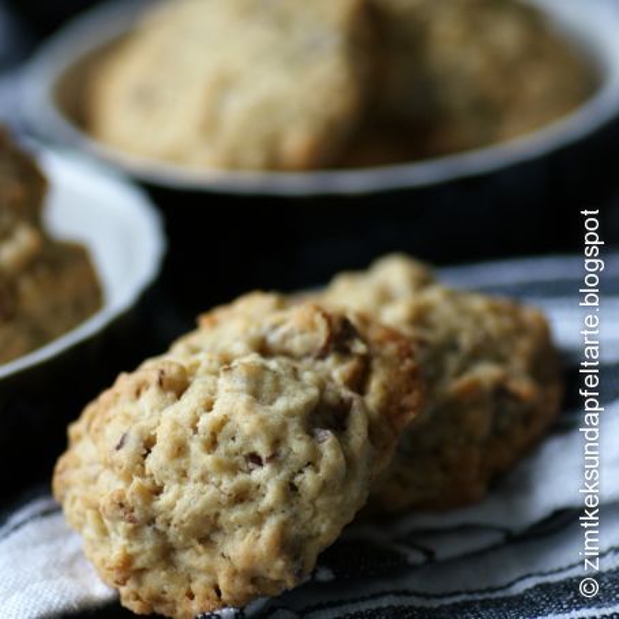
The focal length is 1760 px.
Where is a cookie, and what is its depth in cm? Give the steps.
Location: (460, 382)
Endpoints: (421, 265), (484, 491)
Size in pixels = √((484 − 421)² + (491 − 265)²) = 235 px
True size ≈ 4.6 cm
Distance from the camera = focal length × true size / size in pixels = 1760 × 4.6 / 235 = 34.5 cm
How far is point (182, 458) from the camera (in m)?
0.301
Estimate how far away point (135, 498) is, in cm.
29.8
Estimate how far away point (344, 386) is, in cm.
31.4
